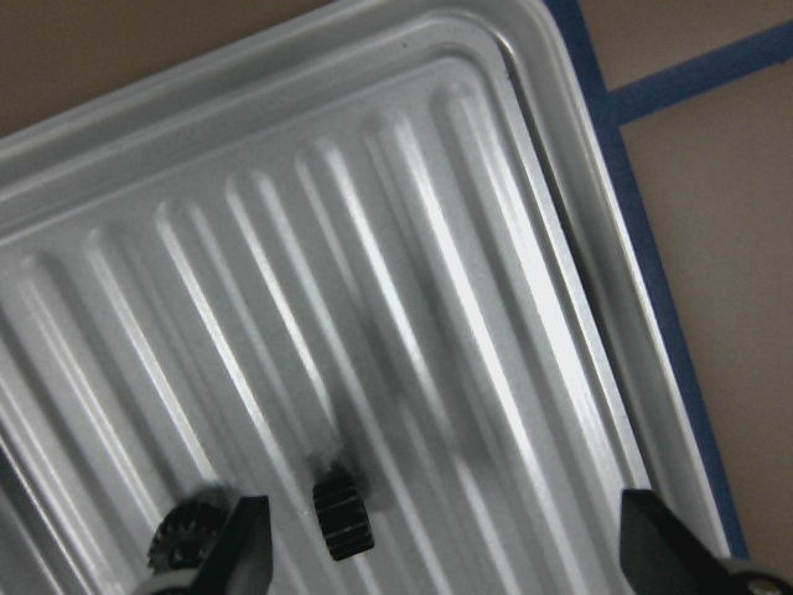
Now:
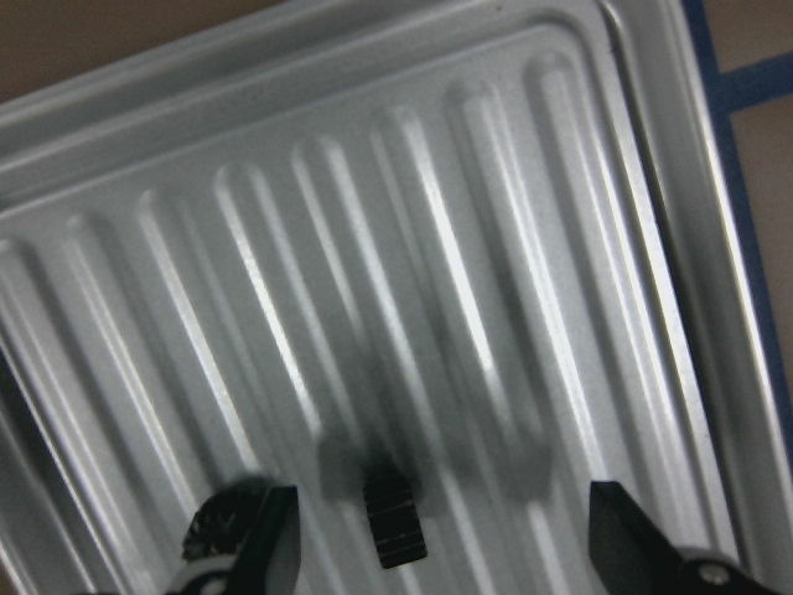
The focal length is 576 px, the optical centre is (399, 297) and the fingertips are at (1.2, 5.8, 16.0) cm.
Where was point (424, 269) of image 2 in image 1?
[355, 284]
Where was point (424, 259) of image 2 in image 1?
[354, 275]
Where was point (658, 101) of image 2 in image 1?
[552, 120]
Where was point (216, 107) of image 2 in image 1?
[152, 148]
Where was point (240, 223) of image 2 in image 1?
[183, 253]
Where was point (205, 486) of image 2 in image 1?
[167, 499]
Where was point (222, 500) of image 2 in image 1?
[183, 510]
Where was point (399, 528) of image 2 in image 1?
[345, 522]
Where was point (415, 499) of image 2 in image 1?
[362, 494]
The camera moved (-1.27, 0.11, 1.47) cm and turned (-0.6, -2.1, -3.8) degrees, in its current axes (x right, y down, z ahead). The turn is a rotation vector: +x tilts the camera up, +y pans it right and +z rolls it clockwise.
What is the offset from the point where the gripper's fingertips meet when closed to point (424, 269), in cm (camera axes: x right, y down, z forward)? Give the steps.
In image 1: (355, 284)
Lens distortion: small
Corrected for the turn = (355, 284) rotated by (0.6, 2.1, 3.8) degrees = (377, 276)
Disparity in x = 377 − 424 = -47 px
Pixels from centre = 377 − 399 = -22 px
Depth = (focal length × move right − pixels from centre × move ahead) ÷ disparity = (576 × (-1.27) − (-22) × 1.47) ÷ (-47) = (-731.52 − (-32.34)) ÷ (-47) = -699.18 ÷ (-47) = 14.9 cm
Right of the camera = (x − centre x) × depth ÷ focal length = (424 − 399) × 14.9 ÷ 576 = 0.6 cm
Down from the camera = (y − centre y) × depth ÷ focal length = (269 − 297) × 14.9 ÷ 576 = -0.7 cm
Offset = (right, down, depth) − fingertips = (0.6, -0.7, 14.9) − (1.2, 5.8, 16.0) = (-0.6, -6.5, -1.1) cm
Between the fingers? no
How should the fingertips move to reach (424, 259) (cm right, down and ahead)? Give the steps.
In image 1: (354, 275)
Lens distortion: small
Corrected for the turn = (354, 275) rotated by (0.6, 2.1, 3.8) degrees = (377, 267)
Disparity in x = 377 − 424 = -47 px
Pixels from centre = 377 − 399 = -22 px
Depth = (focal length × move right − pixels from centre × move ahead) ÷ disparity = (576 × (-1.27) − (-22) × 1.47) ÷ (-47) = (-731.52 − (-32.34)) ÷ (-47) = -699.18 ÷ (-47) = 14.9 cm
Right of the camera = (x − centre x) × depth ÷ focal length = (424 − 399) × 14.9 ÷ 576 = 0.6 cm
Down from the camera = (y − centre y) × depth ÷ focal length = (259 − 297) × 14.9 ÷ 576 = -1.0 cm
Offset = (right, down, depth) − fingertips = (0.6, -1.0, 14.9) − (1.2, 5.8, 16.0) = (-0.6, -6.8, -1.1) cm
Between the fingers? no
